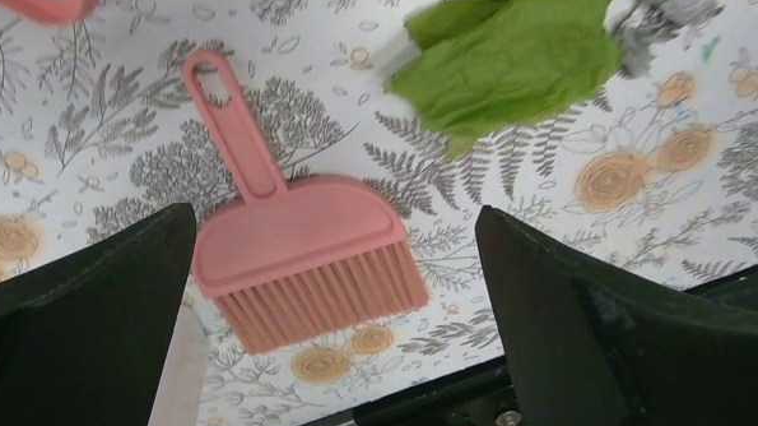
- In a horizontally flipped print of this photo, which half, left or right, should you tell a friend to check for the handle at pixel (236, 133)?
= right
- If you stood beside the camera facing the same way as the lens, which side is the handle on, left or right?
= left
